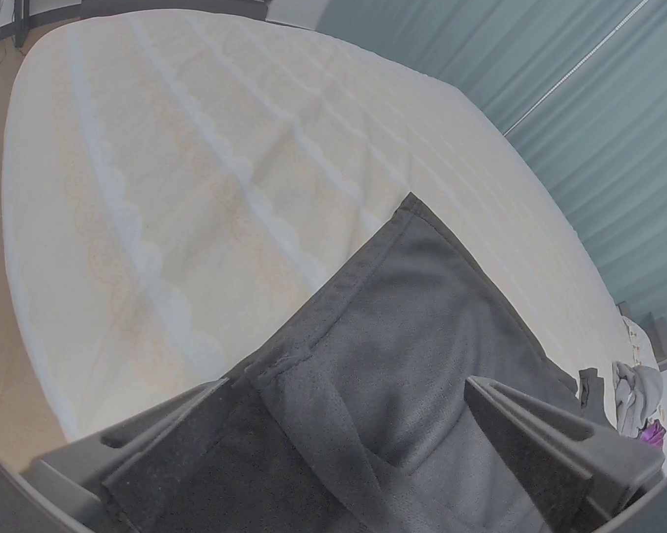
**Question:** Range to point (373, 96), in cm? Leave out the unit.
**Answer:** 34.4

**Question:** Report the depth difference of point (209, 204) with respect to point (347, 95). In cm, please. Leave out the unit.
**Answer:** -15.9

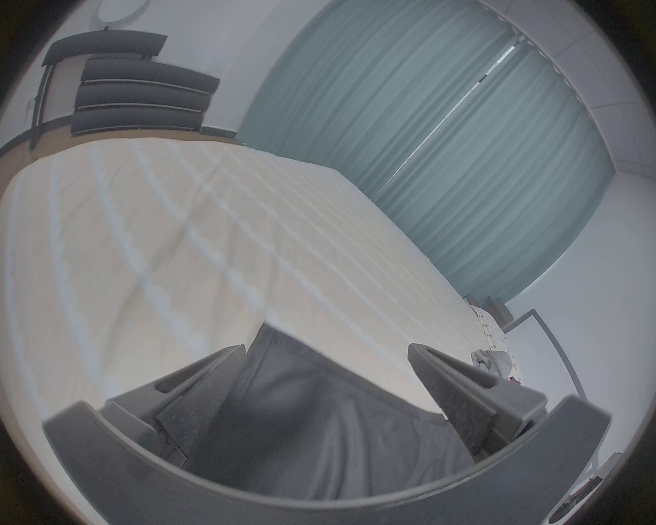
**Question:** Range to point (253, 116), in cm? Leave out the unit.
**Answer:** 144.0

